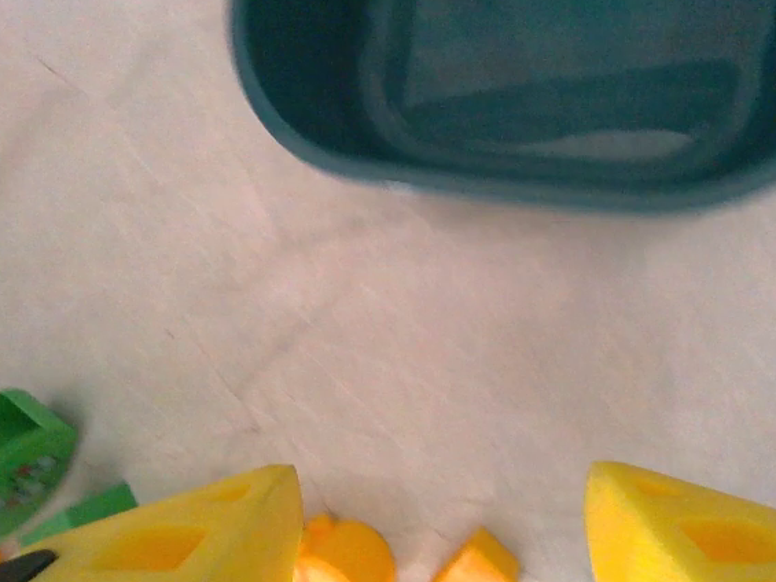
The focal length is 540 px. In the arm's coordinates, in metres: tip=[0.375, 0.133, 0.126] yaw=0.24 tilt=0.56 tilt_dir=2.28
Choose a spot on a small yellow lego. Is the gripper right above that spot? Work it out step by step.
Small yellow lego: pixel (480, 578)
Where the gripper would land: (520, 394)
Gap right in the image ≈ -0.013 m
Gap up in the image ≈ -0.063 m
Image right, in the arm's axes = (cos(yaw), sin(yaw)) = (cos(0.24), sin(0.24)) = (0.971, 0.238)
Image up, in the arm's axes = (-sin(yaw), cos(yaw)) = (-0.238, 0.971)
Move = gap right * image right + gap up * image up = -0.013 * (0.971, 0.238) + (-0.063) * (-0.238, 0.971) = (0.002, -0.064) m
Goal = tip + move = (0.375, 0.133) + (0.002, -0.064) = (0.377, 0.069) m
Length of the move = sqrt(0.002^2 + (-0.064)^2) = 0.064 m
Lined up (within 0.02 m)? 0.064 >= 0.02, so no
